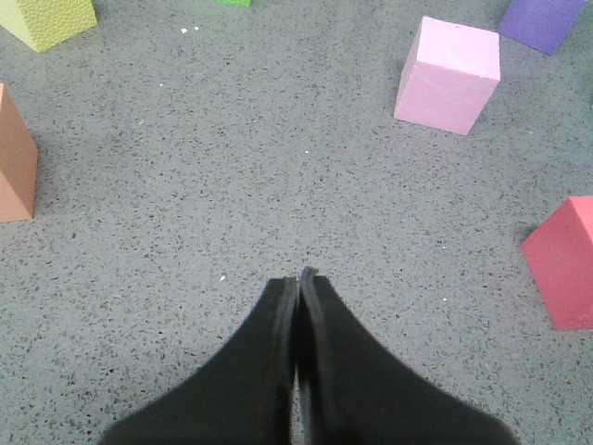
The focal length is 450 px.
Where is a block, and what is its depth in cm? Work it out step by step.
Location: (449, 79)
Edge pixels: (437, 128), (463, 26)
Size in the image = sqrt((463 - 437)^2 + (128 - 26)^2) = 105 px
Real size: about 8.1 cm
Depth = focal length * real size / size in the image = 450 * 8.1 / 105 = 34.7 cm
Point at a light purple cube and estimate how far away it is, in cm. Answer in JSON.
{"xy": [538, 23], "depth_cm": 44.4}
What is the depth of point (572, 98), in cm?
42.2
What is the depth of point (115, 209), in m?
0.304
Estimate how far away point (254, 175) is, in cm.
33.2
